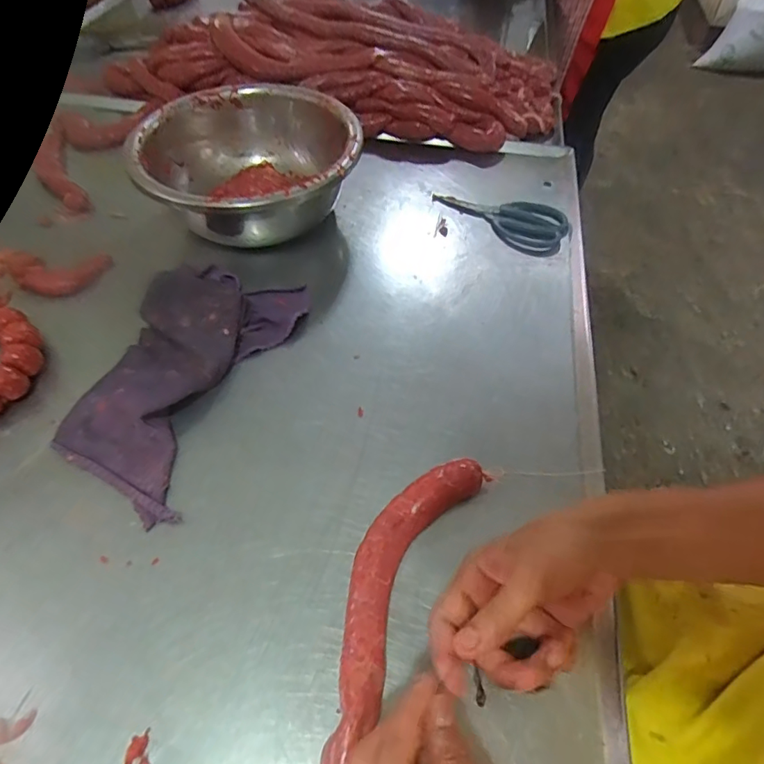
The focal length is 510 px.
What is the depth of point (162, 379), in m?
0.517
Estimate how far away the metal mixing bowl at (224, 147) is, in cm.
68.0
